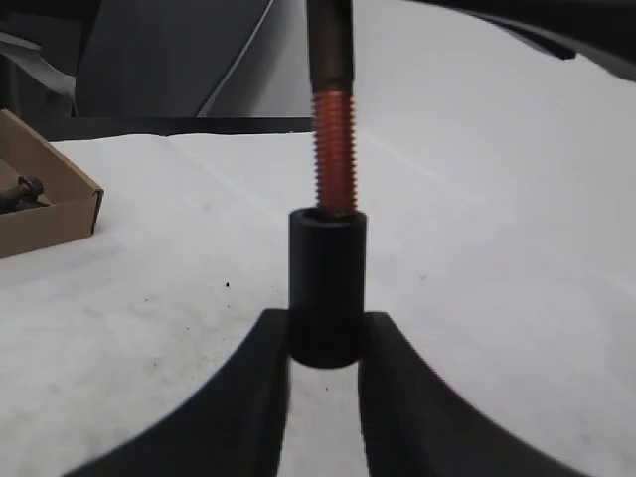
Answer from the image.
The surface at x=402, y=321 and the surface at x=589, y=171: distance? 410 mm
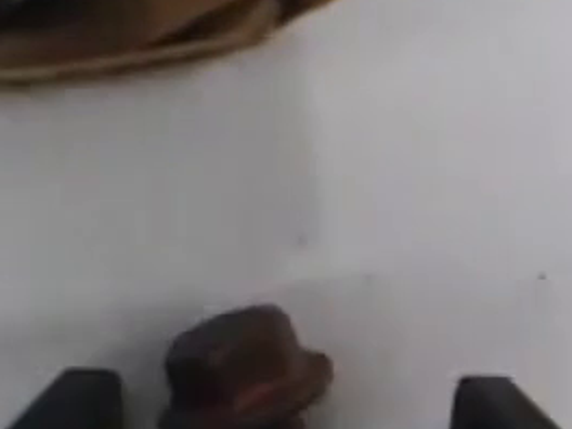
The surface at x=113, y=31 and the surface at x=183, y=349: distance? 40 mm
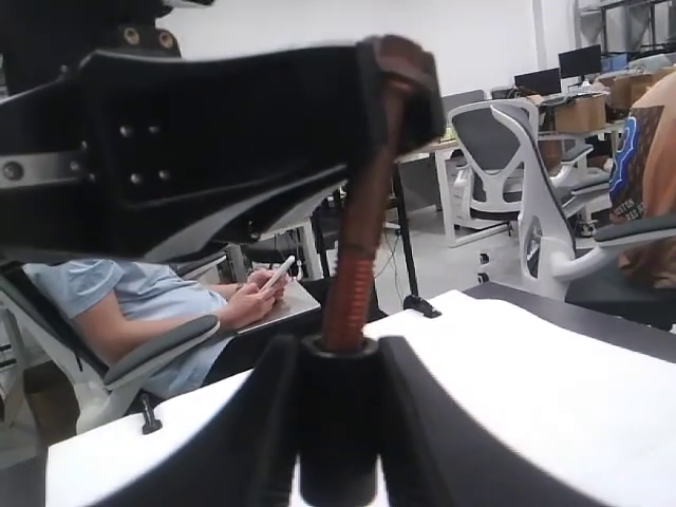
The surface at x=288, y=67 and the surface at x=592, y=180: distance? 2013 mm
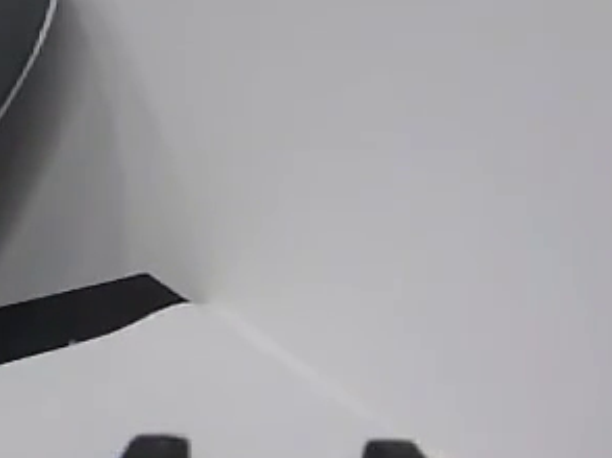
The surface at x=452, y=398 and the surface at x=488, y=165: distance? 184 mm
